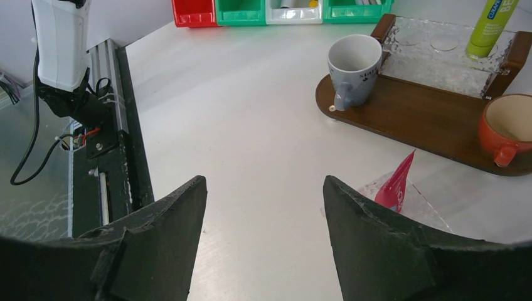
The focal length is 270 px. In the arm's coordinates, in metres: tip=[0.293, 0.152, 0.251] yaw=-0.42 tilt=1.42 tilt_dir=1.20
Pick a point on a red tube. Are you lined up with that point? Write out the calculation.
Red tube: pixel (396, 185)
Spot straight below the gripper: (319, 252)
Gap right in the image ≈ 0.088 m
Gap up in the image ≈ 0.034 m
Image right, in the arm's axes = (cos(yaw), sin(yaw)) = (cos(-0.42), sin(-0.42)) = (0.913, -0.408)
Image up, in the arm's axes = (-sin(yaw), cos(yaw)) = (0.408, 0.913)
Move = gap right × image right + gap up × image up = 0.088 × (0.913, -0.408) + 0.034 × (0.408, 0.913) = (0.094, -0.005) m
Target = tip + move = (0.293, 0.152) + (0.094, -0.005) = (0.387, 0.147) m
Distance to move = √(0.094² + (-0.005)²) = 0.094 m
Lined up (within 0.02 m)? 0.094 ≥ 0.02, so no
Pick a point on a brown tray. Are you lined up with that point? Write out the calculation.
Brown tray: pixel (408, 119)
Spot straight below the gripper: (319, 252)
Gap right in the image ≈ 0.143 m
Gap up in the image ≈ 0.169 m
Image right, in the arm's axes = (cos(yaw), sin(yaw)) = (cos(-0.42), sin(-0.42)) = (0.913, -0.408)
Image up, in the arm's axes = (-sin(yaw), cos(yaw)) = (0.408, 0.913)
Move = gap right × image right + gap up × image up = 0.143 × (0.913, -0.408) + 0.169 × (0.408, 0.913) = (0.200, 0.096) m
Target = tip + move = (0.293, 0.152) + (0.200, 0.096) = (0.493, 0.248) m
Distance to move = √(0.200² + 0.096²) = 0.222 m
Lined up (within 0.02 m)? 0.222 ≥ 0.02, so no
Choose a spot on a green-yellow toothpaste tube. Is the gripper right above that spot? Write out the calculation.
Green-yellow toothpaste tube: pixel (492, 25)
Spot straight below the gripper: (319, 252)
Gap right in the image ≈ 0.244 m
Gap up in the image ≈ 0.235 m
Image right, in the arm's axes = (cos(yaw), sin(yaw)) = (cos(-0.42), sin(-0.42)) = (0.913, -0.408)
Image up, in the arm's axes = (-sin(yaw), cos(yaw)) = (0.408, 0.913)
Move = gap right × image right + gap up × image up = 0.244 × (0.913, -0.408) + 0.235 × (0.408, 0.913) = (0.319, 0.115) m
Target = tip + move = (0.293, 0.152) + (0.319, 0.115) = (0.612, 0.267) m
Distance to move = √(0.319² + 0.115²) = 0.339 m
Lined up (within 0.02 m)? 0.339 ≥ 0.02, so no
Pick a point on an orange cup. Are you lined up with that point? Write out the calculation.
Orange cup: pixel (508, 128)
Spot straight below the gripper: (319, 252)
Gap right in the image ≈ 0.231 m
Gap up in the image ≈ 0.113 m
Image right, in the arm's axes = (cos(yaw), sin(yaw)) = (cos(-0.42), sin(-0.42)) = (0.913, -0.408)
Image up, in the arm's axes = (-sin(yaw), cos(yaw)) = (0.408, 0.913)
Move = gap right × image right + gap up × image up = 0.231 × (0.913, -0.408) + 0.113 × (0.408, 0.913) = (0.257, 0.009) m
Target = tip + move = (0.293, 0.152) + (0.257, 0.009) = (0.550, 0.161) m
Distance to move = √(0.257² + 0.009²) = 0.257 m
Lined up (within 0.02 m)? 0.257 ≥ 0.02, so no
